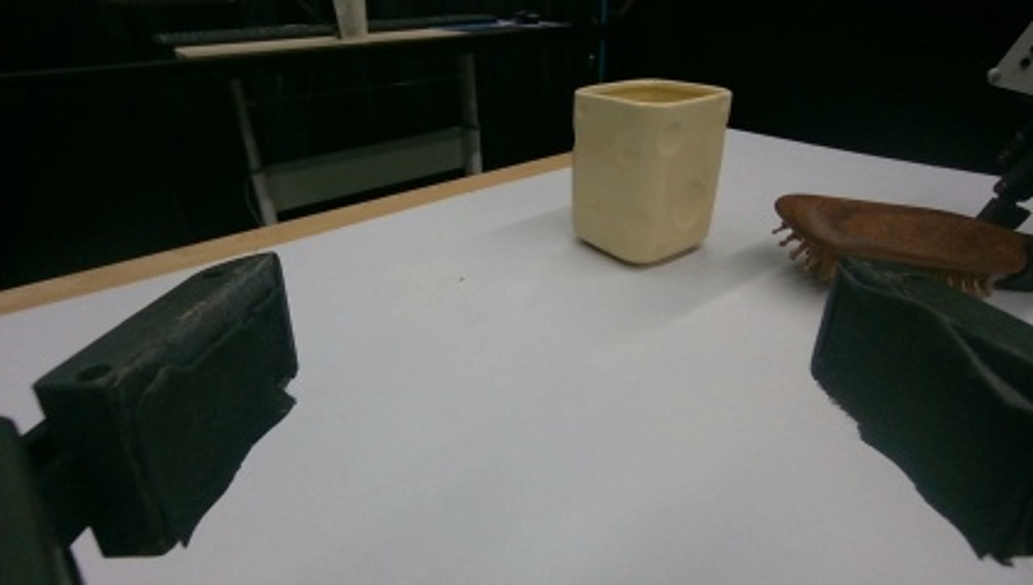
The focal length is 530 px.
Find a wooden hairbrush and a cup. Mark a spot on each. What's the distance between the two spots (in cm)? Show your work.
Wooden hairbrush: at (934, 240), depth ≈ 31.2 cm
Cup: at (651, 123), depth ≈ 31.5 cm
Difference in the image plane ≈ 18.2 cm
Depth difference = 31.5 - 31.2 = 0.3 cm
Distance = sqrt(difference in the image plane^2 + depth difference^2) = sqrt(18.2^2 + 0.3^2) = 18.2 cm
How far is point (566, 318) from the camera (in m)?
0.32
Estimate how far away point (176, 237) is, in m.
1.50
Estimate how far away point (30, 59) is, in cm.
123.5
